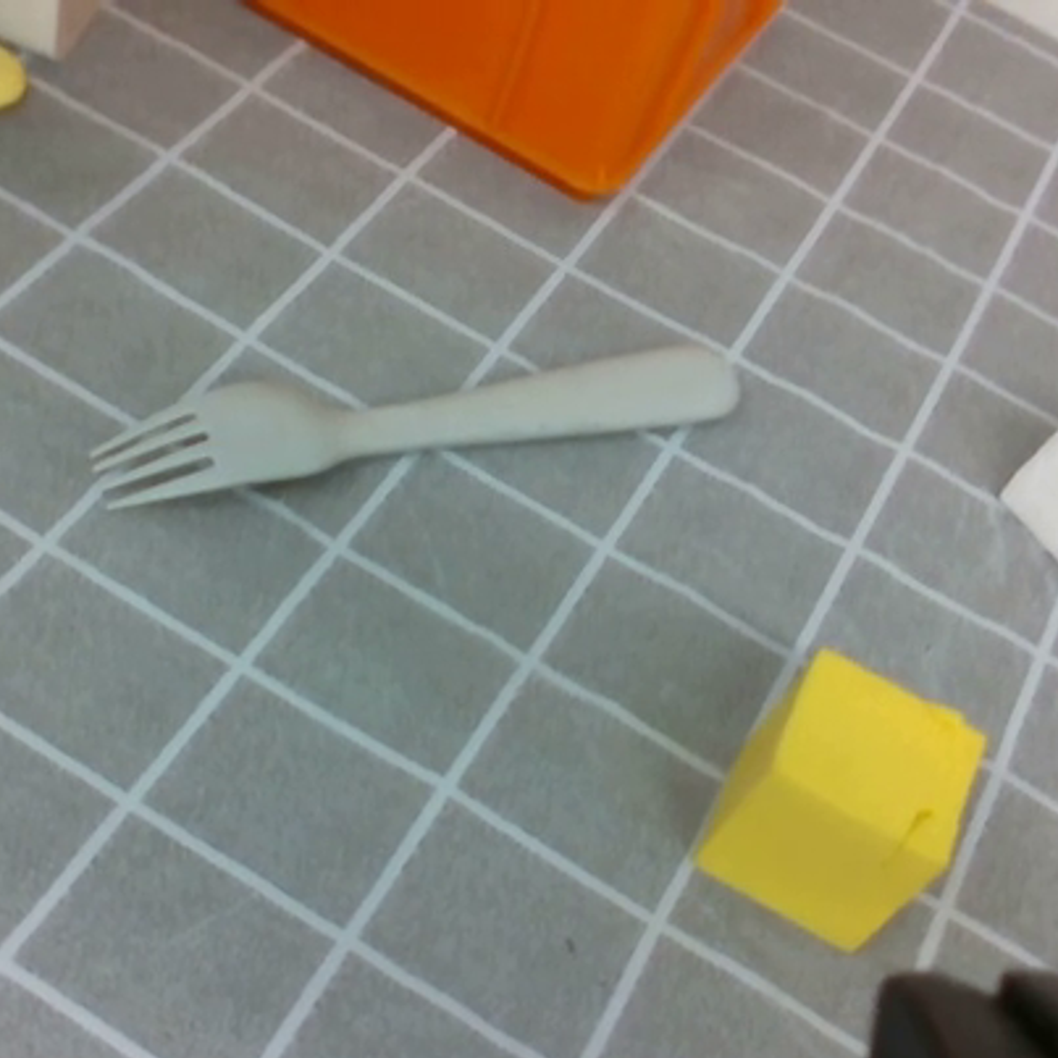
From where the picture was taken, the yellow cube is about 285 mm away.
